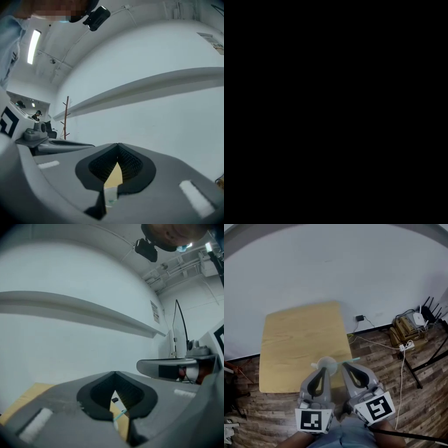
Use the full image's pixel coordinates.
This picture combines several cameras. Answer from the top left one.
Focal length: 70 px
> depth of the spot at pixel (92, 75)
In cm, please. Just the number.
101.9
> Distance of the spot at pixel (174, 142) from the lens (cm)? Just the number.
39.3
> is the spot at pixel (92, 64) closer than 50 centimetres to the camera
no
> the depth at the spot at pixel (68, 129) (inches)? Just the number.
61.5
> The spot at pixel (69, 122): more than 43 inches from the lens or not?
yes
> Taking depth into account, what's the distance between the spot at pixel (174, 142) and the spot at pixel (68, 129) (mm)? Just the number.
2055
